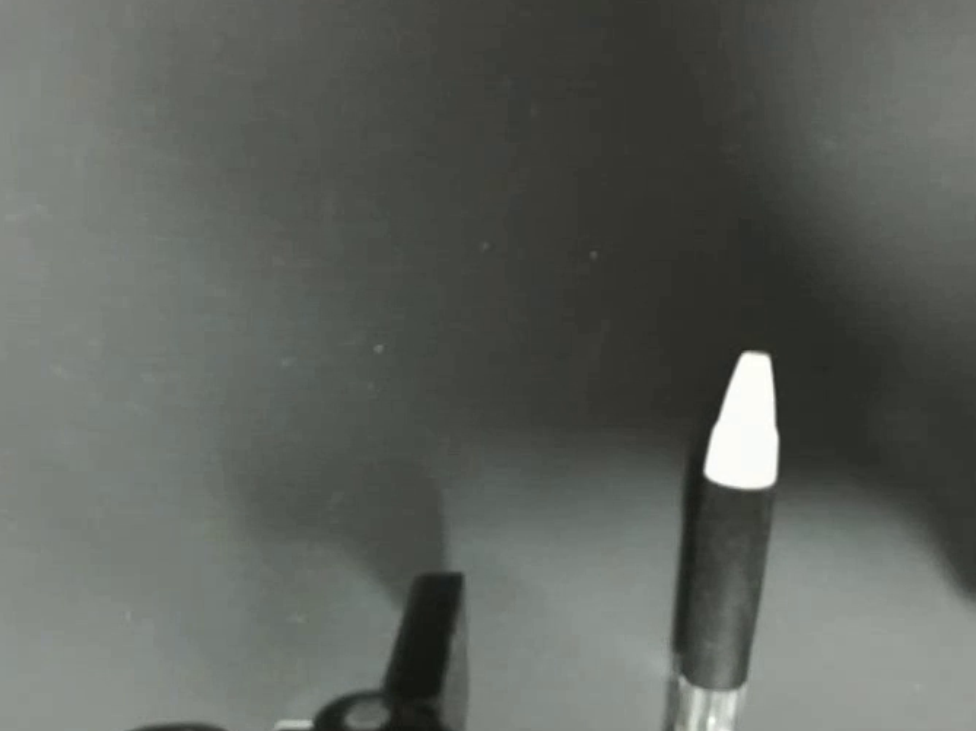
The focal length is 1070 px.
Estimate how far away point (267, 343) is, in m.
0.16
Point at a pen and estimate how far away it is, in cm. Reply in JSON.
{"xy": [727, 585], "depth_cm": 17.0}
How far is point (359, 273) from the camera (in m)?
0.15
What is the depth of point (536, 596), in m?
0.18
